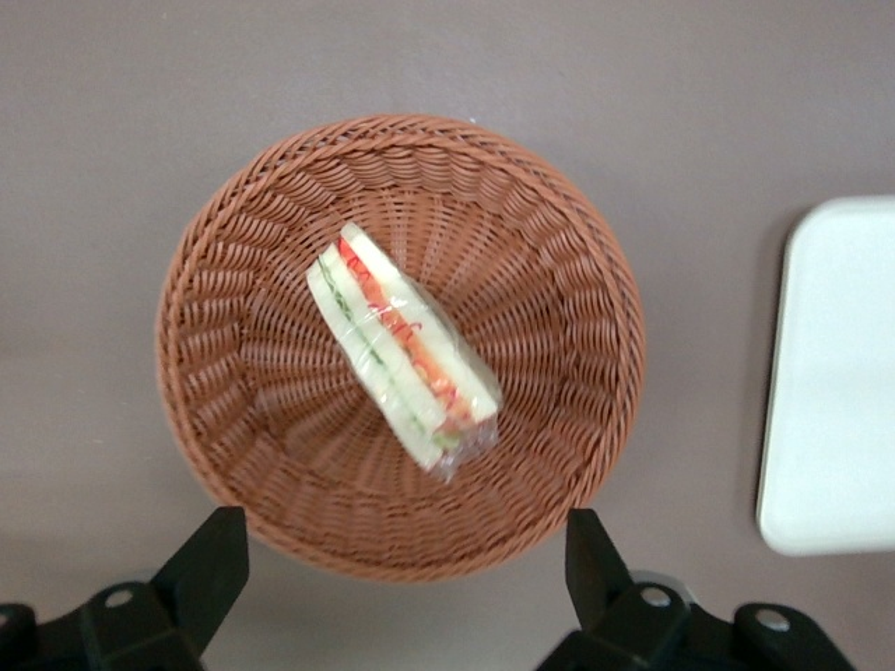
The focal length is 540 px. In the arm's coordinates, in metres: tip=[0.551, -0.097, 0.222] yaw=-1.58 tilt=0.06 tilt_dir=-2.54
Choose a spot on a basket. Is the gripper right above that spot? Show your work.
Basket: pixel (277, 427)
Going straight down, the gripper lands at: (417, 406)
Offset right in the image ≈ -0.101 m
Offset up in the image ≈ -0.051 m
Image right, in the arm's axes = (cos(yaw), sin(yaw)) = (cos(-1.58), sin(-1.58)) = (-0.009, -1.000)
Image up, in the arm's axes = (-sin(yaw), cos(yaw)) = (1.000, -0.009)
Move = offset right * image right + offset up * image up = -0.101 * (-0.009, -1.000) + (-0.051) * (1.000, -0.009) = (-0.050, 0.101) m
New position = tip + move = (0.551, -0.097) + (-0.050, 0.101) = (0.501, 0.004) m
Length of the move = sqrt((-0.050)^2 + 0.101^2) = 0.113 m
Lined up (within 0.02 m)? 0.113 >= 0.02, so no
